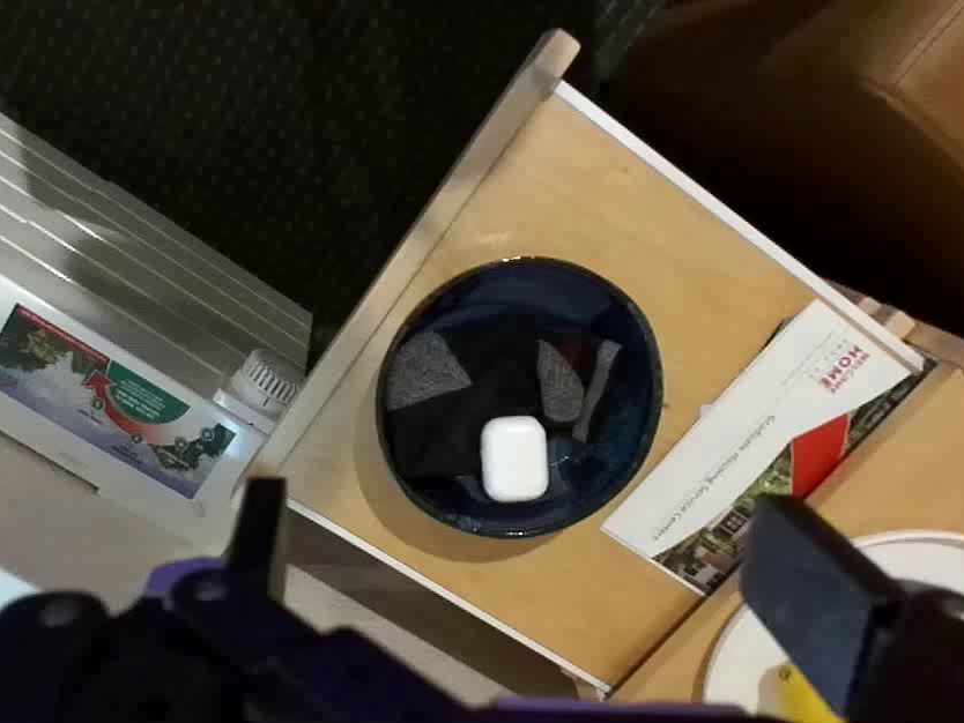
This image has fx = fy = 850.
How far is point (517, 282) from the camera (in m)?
0.57
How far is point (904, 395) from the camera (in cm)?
61.0
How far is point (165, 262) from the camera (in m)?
0.93
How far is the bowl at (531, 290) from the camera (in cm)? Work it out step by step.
Actual span ~ 19.5 cm
Opposite edges: (377, 399), (660, 399)
Apparent span = 660 - 377 = 283 px
Depth = focal length * actual span / apparent span = 850 * 19.5 / 283 = 58.6 cm
